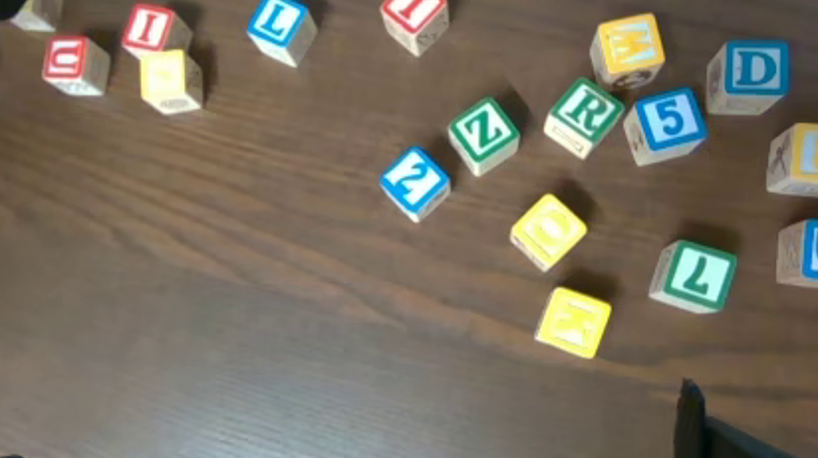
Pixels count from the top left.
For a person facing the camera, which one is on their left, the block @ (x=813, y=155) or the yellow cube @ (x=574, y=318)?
The block.
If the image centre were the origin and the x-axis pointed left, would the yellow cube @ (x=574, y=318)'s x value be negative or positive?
Negative.
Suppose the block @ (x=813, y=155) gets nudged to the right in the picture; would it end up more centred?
No.
